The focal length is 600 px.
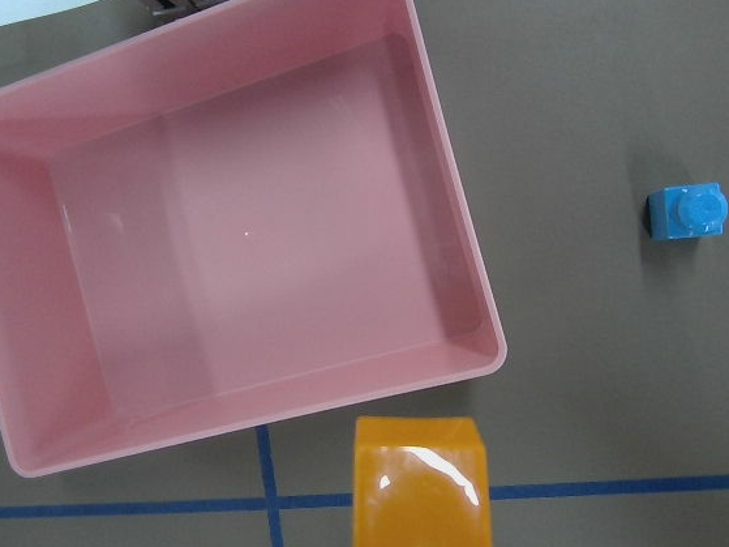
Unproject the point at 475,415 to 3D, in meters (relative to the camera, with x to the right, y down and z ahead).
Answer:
(0.079, 0.101, 0.429)

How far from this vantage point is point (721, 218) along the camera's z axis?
345 mm

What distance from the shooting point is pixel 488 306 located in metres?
0.33

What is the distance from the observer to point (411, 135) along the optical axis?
1.408 feet

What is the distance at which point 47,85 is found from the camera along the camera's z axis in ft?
1.26

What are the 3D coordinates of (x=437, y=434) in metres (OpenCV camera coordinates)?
(0.017, 0.038, 0.142)

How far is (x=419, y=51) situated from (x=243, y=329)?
0.24 meters

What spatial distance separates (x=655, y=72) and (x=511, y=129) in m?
0.10

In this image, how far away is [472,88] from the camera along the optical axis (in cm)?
42.1

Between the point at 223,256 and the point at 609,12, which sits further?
the point at 223,256

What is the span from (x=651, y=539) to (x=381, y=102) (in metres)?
0.36

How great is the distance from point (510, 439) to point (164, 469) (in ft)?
0.88

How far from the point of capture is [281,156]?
448 mm

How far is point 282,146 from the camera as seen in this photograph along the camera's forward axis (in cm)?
44.8

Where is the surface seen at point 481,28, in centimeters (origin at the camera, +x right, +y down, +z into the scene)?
(8.1, -17.0, 41.8)

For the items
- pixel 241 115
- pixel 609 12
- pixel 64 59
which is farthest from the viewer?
pixel 64 59

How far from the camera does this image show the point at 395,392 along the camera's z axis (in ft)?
1.10

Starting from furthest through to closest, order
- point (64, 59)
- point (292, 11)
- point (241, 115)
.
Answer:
1. point (64, 59)
2. point (241, 115)
3. point (292, 11)

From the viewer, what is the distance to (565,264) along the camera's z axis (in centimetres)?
41.4

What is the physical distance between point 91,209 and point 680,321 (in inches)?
17.41

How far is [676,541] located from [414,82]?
363 mm

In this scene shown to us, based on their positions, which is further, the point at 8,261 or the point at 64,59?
the point at 64,59

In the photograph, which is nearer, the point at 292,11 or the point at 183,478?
the point at 292,11
